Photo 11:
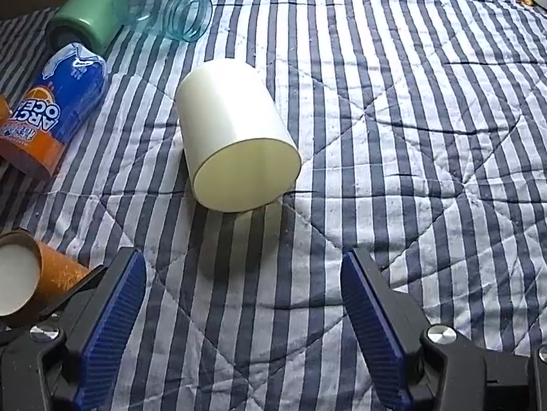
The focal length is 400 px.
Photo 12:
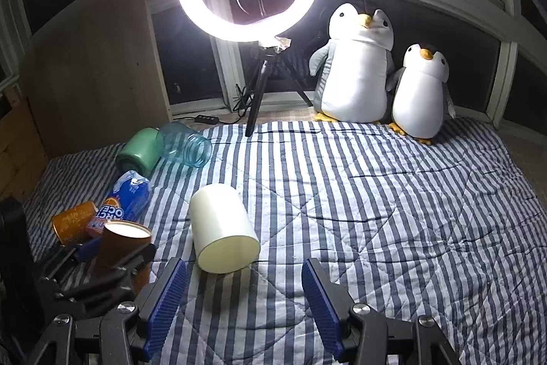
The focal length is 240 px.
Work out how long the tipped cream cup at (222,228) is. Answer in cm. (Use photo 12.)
12.0
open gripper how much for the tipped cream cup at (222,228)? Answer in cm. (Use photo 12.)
7.3
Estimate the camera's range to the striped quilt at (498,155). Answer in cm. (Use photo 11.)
28.5
